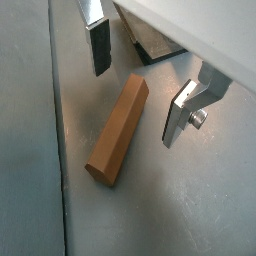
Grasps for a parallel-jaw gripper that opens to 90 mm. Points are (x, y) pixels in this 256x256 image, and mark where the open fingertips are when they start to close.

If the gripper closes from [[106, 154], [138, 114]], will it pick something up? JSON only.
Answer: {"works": false, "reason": "too_narrow"}

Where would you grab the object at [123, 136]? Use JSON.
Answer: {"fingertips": [[102, 124], [145, 142]]}

